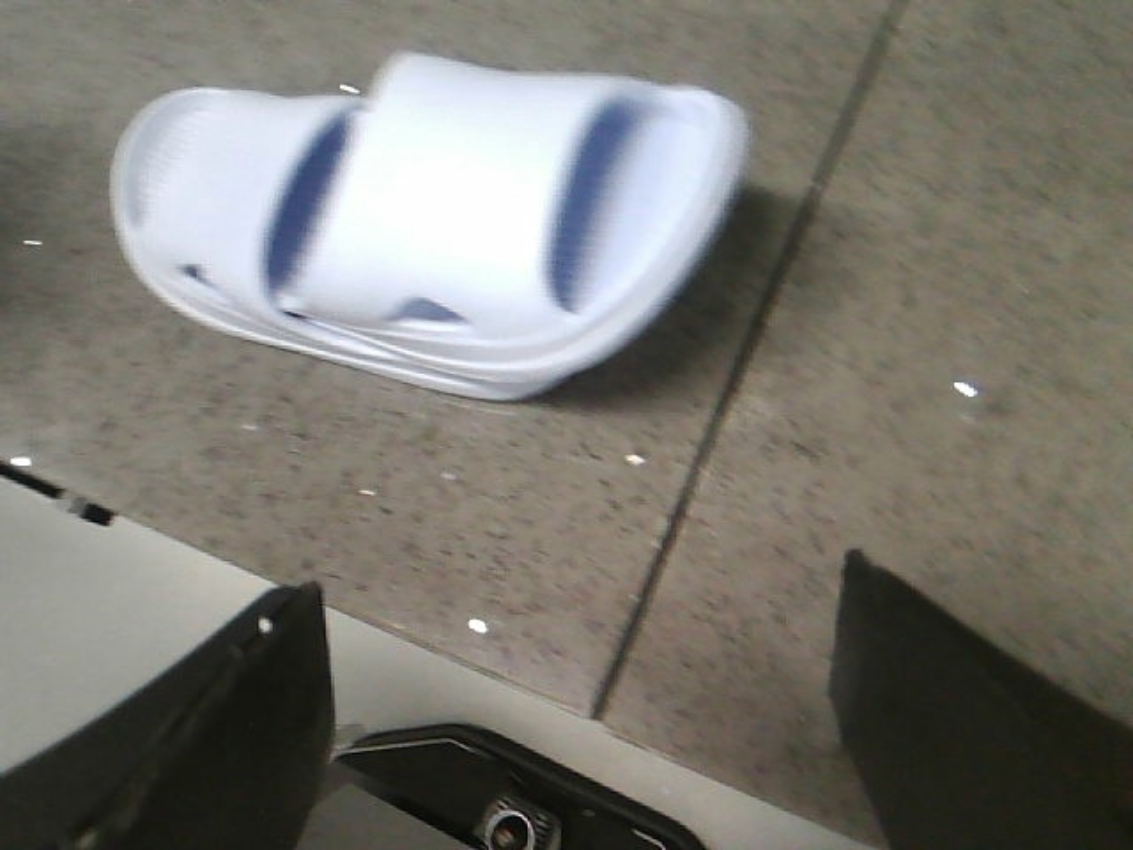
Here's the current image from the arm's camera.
Query: Give the depth of the slipper relative to the camera. I need it in inches. Return JSON.
Result: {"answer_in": 10.4}
Query: Hey, how wide's the slipper in inches? Return JSON.
Result: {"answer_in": 4.6}
